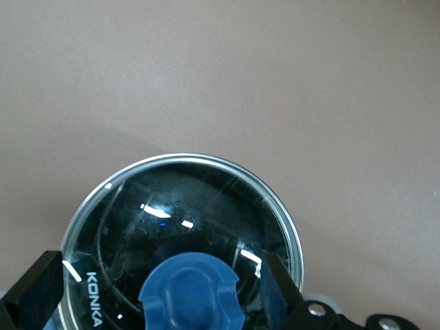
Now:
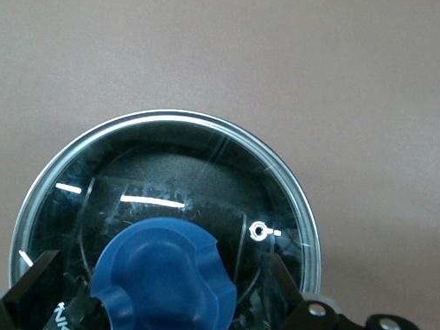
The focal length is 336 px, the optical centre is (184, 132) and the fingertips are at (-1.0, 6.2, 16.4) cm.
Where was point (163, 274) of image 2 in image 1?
[191, 293]
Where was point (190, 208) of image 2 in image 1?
[200, 229]
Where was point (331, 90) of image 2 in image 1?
[333, 155]
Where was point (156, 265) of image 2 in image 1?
[187, 286]
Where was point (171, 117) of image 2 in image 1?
[205, 161]
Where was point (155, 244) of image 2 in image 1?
[189, 271]
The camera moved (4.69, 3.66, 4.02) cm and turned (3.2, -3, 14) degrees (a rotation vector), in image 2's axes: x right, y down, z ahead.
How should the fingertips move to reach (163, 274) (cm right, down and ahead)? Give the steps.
In image 1: (191, 293)
Lens distortion: small
Without the rotation = (191, 293) rotated by (-3.2, 3, -14) degrees = (251, 309)
Parallax in x = 251 − 163 = 88 px
Pixels from centre = 251 − 184 = 67 px
Depth = (focal length × move right − pixels from centre × move ahead) ÷ parallax = (336 × 4.69 − 67 × 4.02) ÷ 88 = (1575.84 − 269.34) ÷ 88 = 1306.5 ÷ 88 = 14.8 cm
Right of the camera = (x − centre x) × depth ÷ focal length = (163 − 184) × 14.8 ÷ 336 = -0.9 cm
Down from the camera = (y − centre y) × depth ÷ focal length = (274 − 132) × 14.8 ÷ 336 = 6.3 cm
From the fingertips = (right, down, depth) − fingertips = (-0.9, 6.3, 14.8) − (-1.0, 6.2, 16.4) = (0.1, 0.1, -1.6) cm
Would closing now pinch that exact spot? yes
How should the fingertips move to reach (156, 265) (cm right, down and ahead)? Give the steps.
In image 1: (187, 286)
Lens distortion: small
Without the rotation = (187, 286) rotated by (-3.2, 3, -14) degrees = (246, 302)
Parallax in x = 246 − 156 = 90 px
Pixels from centre = 246 − 184 = 62 px
Depth = (focal length × move right − pixels from centre × move ahead) ÷ parallax = (336 × 4.69 − 62 × 4.02) ÷ 90 = (1575.84 − 249.24) ÷ 90 = 1326.6 ÷ 90 = 14.7 cm
Right of the camera = (x − centre x) × depth ÷ focal length = (156 − 184) × 14.7 ÷ 336 = -1.2 cm
Down from the camera = (y − centre y) × depth ÷ focal length = (265 − 132) × 14.7 ÷ 336 = 5.8 cm
From the fingertips = (right, down, depth) − fingertips = (-1.2, 5.8, 14.7) − (-1.0, 6.2, 16.4) = (-0.2, -0.4, -1.7) cm
Would closing now pinch that exact spot? yes
